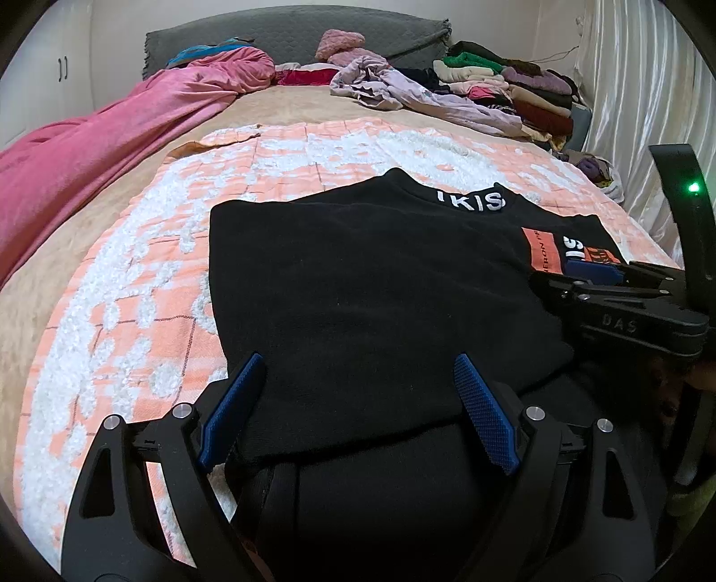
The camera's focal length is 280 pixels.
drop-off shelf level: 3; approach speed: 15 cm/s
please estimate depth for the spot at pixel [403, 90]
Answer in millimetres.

686 mm

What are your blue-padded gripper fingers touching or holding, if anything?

A piece of black fabric

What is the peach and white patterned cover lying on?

The peach and white patterned cover is lying on the bed.

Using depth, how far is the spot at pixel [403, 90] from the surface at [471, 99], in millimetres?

895 mm

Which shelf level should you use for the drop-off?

The drop-off should be on shelf level 3.

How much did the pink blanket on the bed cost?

Can't tell from the photo

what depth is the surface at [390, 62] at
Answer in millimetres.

1370 mm

